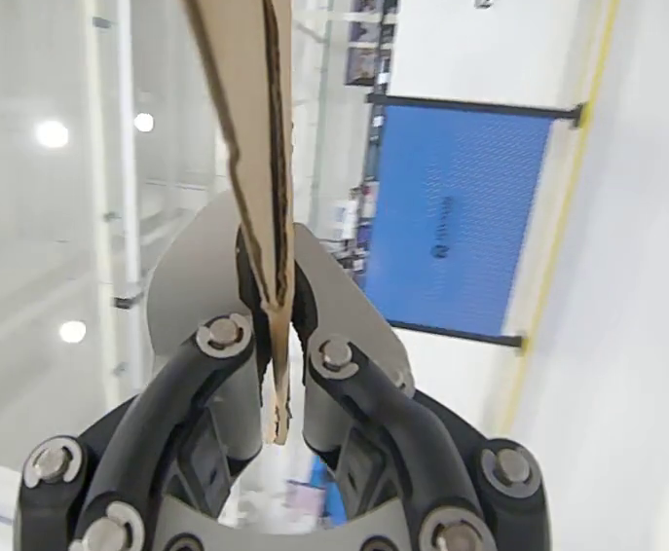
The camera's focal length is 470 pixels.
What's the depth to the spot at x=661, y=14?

1.90 meters.

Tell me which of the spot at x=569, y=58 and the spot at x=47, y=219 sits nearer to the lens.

The spot at x=569, y=58.

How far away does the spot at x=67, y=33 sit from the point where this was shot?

3.60 meters.

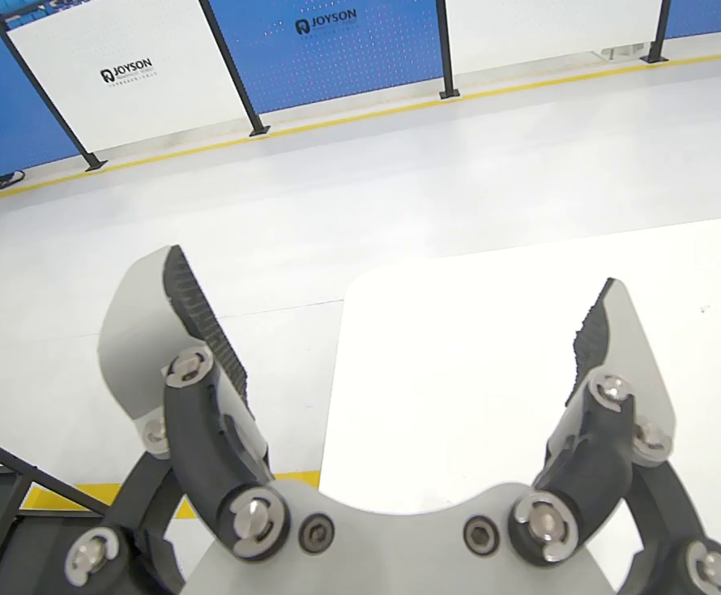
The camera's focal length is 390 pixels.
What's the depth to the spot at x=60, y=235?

2.44 meters.

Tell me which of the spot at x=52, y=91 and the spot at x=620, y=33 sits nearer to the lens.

The spot at x=620, y=33.

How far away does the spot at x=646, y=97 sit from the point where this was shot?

1.98 meters.

